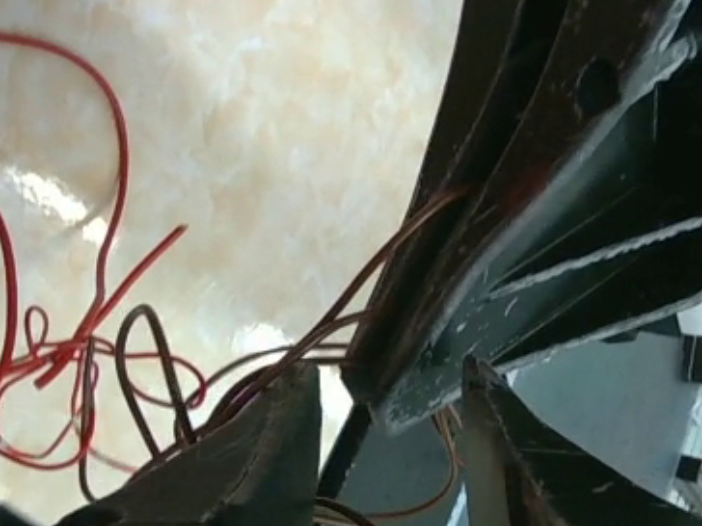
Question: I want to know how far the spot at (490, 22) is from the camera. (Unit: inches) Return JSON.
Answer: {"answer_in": 5}

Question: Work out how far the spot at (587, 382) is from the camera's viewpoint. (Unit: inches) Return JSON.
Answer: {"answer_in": 26}

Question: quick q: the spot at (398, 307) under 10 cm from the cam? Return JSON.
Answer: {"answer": false}

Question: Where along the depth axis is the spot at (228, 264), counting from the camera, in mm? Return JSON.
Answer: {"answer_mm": 382}

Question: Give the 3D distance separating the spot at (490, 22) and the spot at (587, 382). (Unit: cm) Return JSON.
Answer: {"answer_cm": 57}

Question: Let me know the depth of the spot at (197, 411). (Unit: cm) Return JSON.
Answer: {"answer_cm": 37}

